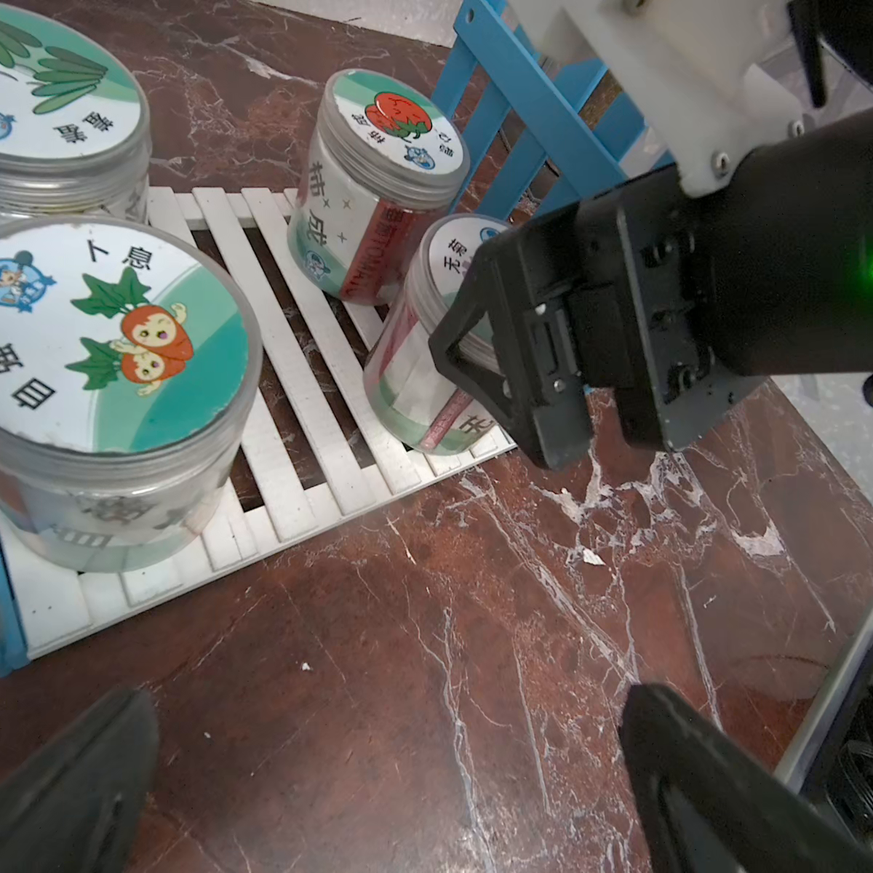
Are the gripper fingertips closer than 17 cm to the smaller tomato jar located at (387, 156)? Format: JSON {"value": false}
